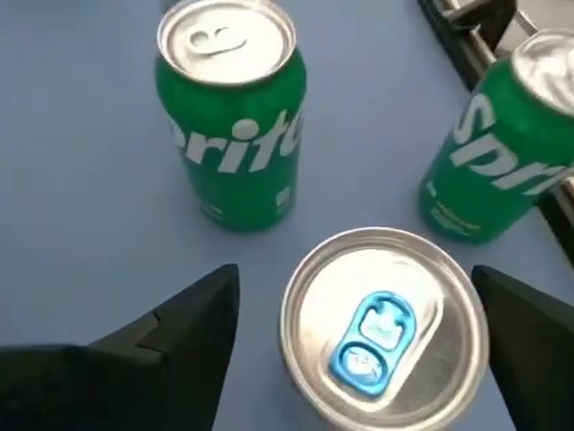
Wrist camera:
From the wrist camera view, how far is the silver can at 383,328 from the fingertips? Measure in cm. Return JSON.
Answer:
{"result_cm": 1.9}
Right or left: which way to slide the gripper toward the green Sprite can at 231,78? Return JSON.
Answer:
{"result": "left"}
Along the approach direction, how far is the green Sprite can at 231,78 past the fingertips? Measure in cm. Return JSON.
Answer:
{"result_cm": 5.4}
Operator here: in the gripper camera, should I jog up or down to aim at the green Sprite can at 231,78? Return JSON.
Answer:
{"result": "up"}
